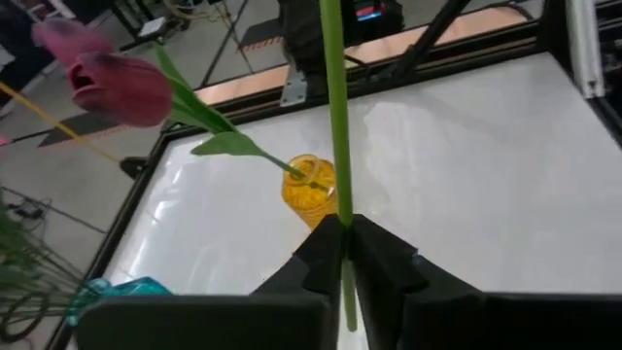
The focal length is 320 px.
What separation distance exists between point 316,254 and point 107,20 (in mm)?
5925

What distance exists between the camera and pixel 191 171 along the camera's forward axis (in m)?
0.605

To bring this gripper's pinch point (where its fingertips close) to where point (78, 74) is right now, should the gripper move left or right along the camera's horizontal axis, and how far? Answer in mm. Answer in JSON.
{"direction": "left", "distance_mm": 120}

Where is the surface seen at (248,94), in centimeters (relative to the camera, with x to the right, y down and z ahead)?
(-14.1, -18.1, 68.3)

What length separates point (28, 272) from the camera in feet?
0.816

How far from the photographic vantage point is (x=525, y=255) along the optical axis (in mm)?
315

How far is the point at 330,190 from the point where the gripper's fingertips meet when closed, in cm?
24.8

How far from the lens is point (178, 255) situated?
48.3 centimetres

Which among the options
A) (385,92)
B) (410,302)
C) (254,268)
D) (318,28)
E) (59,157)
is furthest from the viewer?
(59,157)

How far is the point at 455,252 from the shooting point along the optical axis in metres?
0.342

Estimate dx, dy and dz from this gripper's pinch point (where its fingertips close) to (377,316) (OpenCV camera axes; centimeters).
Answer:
(0.5, 1.3, -3.7)

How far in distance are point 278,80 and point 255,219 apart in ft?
1.148

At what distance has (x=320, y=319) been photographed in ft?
0.116

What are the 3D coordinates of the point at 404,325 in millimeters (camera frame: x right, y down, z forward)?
(16, 26, 56)

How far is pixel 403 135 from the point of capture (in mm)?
476

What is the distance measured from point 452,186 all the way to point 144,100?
0.352 m

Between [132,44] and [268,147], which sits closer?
[268,147]

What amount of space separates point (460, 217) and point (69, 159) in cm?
355.3

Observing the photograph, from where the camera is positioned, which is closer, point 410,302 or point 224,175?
point 410,302

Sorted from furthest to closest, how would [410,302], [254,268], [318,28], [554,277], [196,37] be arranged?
[196,37], [318,28], [254,268], [554,277], [410,302]

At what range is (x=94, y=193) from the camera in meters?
2.391

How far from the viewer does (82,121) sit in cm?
348.5

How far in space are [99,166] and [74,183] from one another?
238 millimetres

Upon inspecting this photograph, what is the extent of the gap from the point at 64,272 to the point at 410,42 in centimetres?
63.7

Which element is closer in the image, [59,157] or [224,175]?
[224,175]

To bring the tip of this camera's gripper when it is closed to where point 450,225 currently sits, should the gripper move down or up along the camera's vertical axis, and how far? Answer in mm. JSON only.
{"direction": "down", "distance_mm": 35}

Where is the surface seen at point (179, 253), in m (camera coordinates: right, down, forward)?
(-0.207, 0.116, 0.485)
